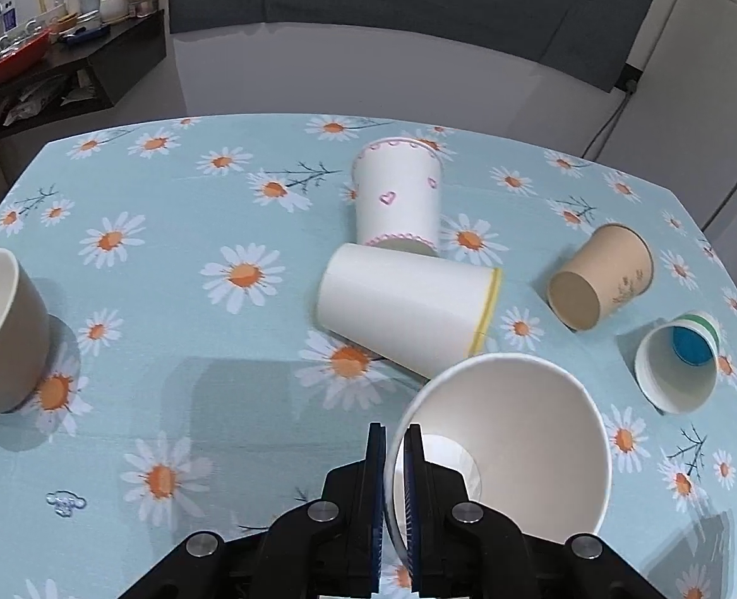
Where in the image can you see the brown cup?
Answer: (604, 284)
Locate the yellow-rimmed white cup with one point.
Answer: (407, 306)
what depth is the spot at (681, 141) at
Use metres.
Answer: 0.684 m
